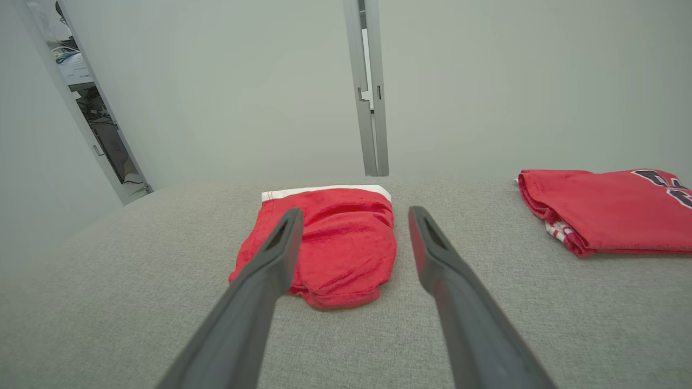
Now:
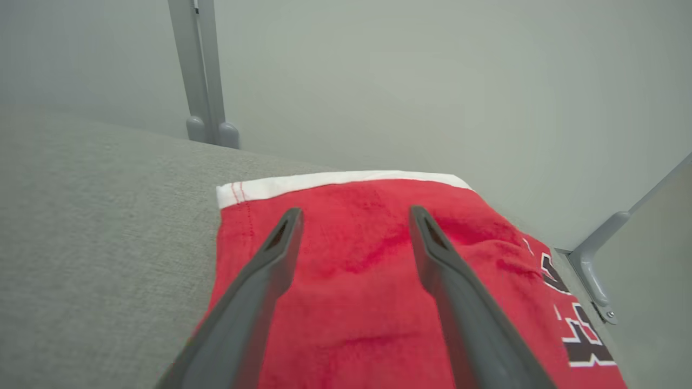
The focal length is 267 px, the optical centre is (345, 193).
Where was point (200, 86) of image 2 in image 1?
[377, 151]
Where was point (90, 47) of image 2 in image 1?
[308, 143]
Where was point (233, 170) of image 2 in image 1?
[456, 177]
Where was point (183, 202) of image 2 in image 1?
[448, 190]
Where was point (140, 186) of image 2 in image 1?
[420, 188]
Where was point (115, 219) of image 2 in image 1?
[426, 198]
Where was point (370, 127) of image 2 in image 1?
[505, 152]
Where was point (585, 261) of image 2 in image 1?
out of view
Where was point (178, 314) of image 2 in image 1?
[489, 220]
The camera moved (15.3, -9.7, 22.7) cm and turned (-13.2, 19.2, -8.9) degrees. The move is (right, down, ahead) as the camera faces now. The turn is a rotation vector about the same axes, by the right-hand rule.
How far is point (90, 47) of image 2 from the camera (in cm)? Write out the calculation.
Same point in image 1: (308, 143)
Lens distortion: too large to triangulate
Depth ≈ 48.6 cm
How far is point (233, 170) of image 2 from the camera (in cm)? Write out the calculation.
Same point in image 1: (456, 177)
Lens distortion: small
With the camera's turn undone = (456, 177) rotated by (13.2, -19.2, 8.9) degrees = (368, 127)
Shift in x = 368 - 233 = 135 px
Pixels from centre = 368 - 345 = 23 px
Depth = (focal length × move right - pixels from centre × move ahead) / shift = (267 × 15.3 - 23 × 22.7) / 135 = (4085.1 - 522.1) / 135 = 3563 / 135 = 26.4 cm
